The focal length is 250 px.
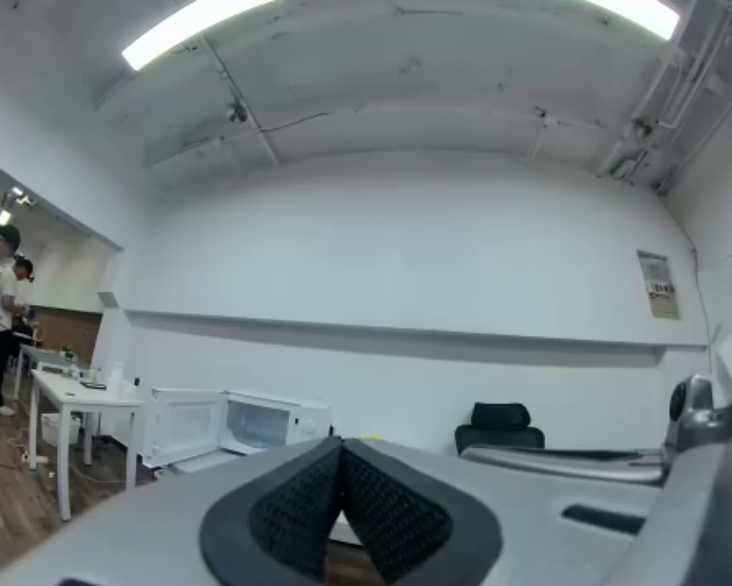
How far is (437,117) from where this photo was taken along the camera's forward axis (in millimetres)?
1805

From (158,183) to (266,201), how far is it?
1751 mm

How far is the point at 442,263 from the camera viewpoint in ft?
5.448

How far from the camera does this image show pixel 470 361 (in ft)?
5.000

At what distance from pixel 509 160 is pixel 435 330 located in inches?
67.06

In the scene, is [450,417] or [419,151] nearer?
[450,417]

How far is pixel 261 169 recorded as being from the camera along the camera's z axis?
2.294 m

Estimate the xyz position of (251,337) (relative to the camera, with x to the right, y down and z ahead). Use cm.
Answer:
(-89.8, 34.0, 180.1)

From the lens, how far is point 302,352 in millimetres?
1705

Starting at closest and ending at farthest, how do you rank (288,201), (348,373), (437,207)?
(348,373)
(437,207)
(288,201)

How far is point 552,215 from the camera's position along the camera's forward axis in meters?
1.707

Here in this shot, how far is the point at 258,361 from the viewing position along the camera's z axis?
172.0 centimetres

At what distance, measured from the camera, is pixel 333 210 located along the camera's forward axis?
1.944m

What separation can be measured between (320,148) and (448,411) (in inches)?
95.33

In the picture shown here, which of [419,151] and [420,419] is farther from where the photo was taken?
[419,151]

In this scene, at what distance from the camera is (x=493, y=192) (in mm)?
1834

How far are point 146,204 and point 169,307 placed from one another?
1504 mm

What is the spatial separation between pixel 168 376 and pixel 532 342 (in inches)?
116.88

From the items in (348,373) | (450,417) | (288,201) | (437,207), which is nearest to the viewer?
(450,417)

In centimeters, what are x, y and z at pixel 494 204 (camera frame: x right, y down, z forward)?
(99.1, -69.4, 179.1)

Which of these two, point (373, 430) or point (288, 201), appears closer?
point (373, 430)

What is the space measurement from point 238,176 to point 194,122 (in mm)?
739

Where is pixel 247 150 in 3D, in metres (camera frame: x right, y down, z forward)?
(-1.135, -1.441, 2.139)
